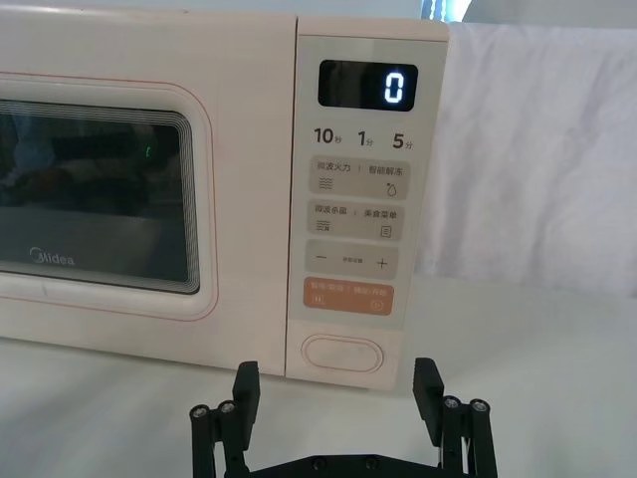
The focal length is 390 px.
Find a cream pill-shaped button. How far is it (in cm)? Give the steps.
Location: (334, 353)
Endpoints: (301, 349), (382, 358)
Size in the image = sqrt((382 - 301)^2 + (358 - 349)^2) = 81 px
True size ≈ 5.7 cm
Distance = focal length * true size / size in the image = 390 * 5.7 / 81 = 27.4 cm
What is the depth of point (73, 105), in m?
0.236
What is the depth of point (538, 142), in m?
0.486
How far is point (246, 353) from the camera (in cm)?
28.7
